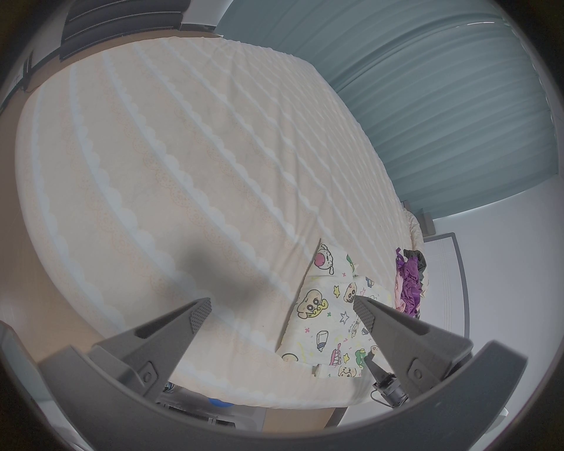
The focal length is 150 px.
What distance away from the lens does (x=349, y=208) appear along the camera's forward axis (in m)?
0.41

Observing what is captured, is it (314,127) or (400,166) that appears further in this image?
(400,166)

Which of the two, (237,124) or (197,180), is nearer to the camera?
(197,180)

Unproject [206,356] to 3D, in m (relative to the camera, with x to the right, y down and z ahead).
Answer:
(-0.082, 0.144, 0.125)

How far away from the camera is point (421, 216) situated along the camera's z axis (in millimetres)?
1391

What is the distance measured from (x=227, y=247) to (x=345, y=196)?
357mm

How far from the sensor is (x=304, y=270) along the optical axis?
24.4 centimetres

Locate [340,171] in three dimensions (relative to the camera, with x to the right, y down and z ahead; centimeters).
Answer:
(18.2, -16.4, 43.2)

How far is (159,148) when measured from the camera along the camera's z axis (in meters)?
0.14

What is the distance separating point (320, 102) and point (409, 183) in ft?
4.42

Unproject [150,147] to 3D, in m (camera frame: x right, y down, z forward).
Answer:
(-0.160, -0.096, 0.137)

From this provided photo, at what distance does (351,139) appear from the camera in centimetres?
63.2

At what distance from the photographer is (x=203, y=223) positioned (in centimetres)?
16.5

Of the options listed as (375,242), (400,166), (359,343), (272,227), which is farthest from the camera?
(400,166)

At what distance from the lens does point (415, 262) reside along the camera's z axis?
602mm

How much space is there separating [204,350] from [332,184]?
16.22 inches

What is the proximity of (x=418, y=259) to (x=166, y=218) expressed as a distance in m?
1.19

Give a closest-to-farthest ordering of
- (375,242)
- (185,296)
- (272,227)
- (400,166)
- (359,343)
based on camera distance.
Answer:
(185,296)
(272,227)
(359,343)
(375,242)
(400,166)

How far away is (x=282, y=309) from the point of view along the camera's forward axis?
0.653ft

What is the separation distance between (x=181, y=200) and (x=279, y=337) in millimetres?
218

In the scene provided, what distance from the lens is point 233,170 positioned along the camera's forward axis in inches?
8.10

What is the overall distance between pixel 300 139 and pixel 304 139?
0.02 metres

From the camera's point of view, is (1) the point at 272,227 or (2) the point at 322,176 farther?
(2) the point at 322,176
